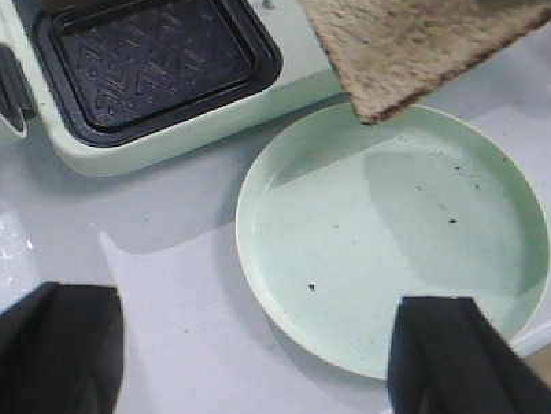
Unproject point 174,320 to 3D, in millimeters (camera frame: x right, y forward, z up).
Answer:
(-59, 398, -66)

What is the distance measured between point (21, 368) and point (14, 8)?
38.9 centimetres

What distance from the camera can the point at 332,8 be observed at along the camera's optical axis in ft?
1.058

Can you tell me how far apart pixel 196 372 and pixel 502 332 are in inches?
6.88

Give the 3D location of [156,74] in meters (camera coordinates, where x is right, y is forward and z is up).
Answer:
(-0.074, 0.415, 0.082)

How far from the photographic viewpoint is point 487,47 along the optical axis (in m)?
0.304

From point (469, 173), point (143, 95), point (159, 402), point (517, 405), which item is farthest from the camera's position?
point (469, 173)

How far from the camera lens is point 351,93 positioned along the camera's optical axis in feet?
1.053

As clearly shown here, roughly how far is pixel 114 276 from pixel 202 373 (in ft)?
0.265

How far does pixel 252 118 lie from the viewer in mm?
421

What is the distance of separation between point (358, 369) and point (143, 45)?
0.778ft

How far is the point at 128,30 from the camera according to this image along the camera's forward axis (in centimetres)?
43.3

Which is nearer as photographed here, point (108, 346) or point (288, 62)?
point (108, 346)

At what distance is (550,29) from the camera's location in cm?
51.4

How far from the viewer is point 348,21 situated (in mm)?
320

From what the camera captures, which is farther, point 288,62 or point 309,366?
point 288,62

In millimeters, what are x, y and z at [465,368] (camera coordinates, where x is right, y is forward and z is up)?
(26, 96, -22)

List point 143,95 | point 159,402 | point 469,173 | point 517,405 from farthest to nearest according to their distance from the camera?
point 469,173
point 143,95
point 159,402
point 517,405

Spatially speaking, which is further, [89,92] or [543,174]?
[543,174]

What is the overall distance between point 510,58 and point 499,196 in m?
0.125

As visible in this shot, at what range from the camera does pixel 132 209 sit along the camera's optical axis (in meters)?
0.431

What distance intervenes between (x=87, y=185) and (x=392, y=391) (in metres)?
0.356

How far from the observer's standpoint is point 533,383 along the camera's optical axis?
0.304ft
